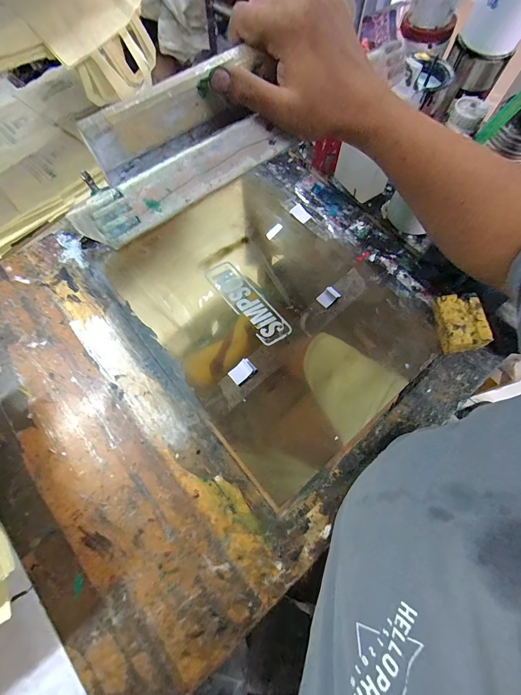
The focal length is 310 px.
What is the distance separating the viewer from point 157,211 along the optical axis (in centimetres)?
25.5

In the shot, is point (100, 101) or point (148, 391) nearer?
point (148, 391)

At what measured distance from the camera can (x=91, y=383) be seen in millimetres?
518

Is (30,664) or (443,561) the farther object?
(30,664)

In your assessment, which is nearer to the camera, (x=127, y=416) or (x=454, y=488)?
(x=454, y=488)

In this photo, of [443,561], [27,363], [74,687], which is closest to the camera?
[443,561]

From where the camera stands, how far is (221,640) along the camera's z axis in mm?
392

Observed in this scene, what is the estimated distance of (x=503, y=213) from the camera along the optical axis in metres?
0.292

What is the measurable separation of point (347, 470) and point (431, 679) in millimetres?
306

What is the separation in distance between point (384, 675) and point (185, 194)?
36.0cm

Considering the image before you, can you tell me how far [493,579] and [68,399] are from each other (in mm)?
560

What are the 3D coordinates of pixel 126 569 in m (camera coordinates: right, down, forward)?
(-0.183, 0.303, 0.424)

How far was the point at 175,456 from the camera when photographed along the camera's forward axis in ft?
1.561

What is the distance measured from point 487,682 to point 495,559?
0.064 meters

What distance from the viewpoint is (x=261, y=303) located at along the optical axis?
57.2 cm

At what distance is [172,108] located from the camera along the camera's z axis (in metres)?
0.251

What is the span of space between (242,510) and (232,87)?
49.0 centimetres

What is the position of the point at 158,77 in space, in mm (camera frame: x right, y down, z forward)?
(-682, -1797, 2068)

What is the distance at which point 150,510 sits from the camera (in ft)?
1.473

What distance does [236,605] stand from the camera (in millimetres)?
406

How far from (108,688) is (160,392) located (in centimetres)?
36.9

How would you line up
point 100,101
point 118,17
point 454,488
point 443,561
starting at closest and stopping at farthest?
point 443,561
point 454,488
point 118,17
point 100,101

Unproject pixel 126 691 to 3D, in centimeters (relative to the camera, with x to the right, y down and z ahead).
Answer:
(-16.4, 42.0, 37.9)
